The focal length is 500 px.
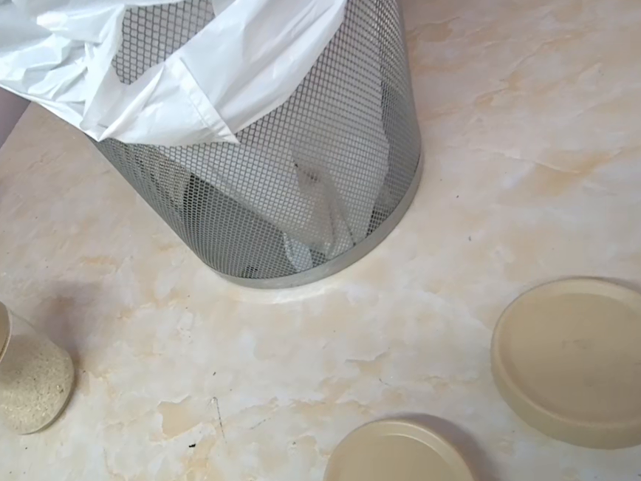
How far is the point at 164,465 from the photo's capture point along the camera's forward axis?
1.136 ft

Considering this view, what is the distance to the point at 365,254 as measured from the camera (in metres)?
0.403

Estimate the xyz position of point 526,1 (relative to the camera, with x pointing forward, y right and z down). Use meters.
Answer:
(0.509, 0.169, -0.193)

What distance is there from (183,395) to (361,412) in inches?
5.47

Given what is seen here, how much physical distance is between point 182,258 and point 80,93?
26.3 centimetres

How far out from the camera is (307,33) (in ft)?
0.778

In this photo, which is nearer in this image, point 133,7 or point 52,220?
point 133,7

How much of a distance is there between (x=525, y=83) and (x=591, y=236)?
0.145 metres

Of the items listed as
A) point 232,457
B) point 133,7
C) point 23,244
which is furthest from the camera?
point 23,244

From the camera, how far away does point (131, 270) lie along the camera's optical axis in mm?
477

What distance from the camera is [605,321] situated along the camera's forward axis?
31.3 cm

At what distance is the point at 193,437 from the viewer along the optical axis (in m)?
0.354

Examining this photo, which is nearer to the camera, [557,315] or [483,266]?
[557,315]

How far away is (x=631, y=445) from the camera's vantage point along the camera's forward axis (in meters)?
0.290

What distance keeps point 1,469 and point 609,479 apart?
0.440 m

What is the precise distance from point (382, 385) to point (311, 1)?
0.722ft

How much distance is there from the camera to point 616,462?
0.948 ft

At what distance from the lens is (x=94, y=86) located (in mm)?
212

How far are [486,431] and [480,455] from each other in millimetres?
13

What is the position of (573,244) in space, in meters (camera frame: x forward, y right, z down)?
(0.363, 0.149, 0.004)

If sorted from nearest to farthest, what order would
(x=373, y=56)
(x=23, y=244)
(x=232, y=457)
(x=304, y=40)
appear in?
(x=304, y=40), (x=373, y=56), (x=232, y=457), (x=23, y=244)

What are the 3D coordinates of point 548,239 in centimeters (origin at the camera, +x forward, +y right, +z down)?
(36.9, 13.8, 0.1)
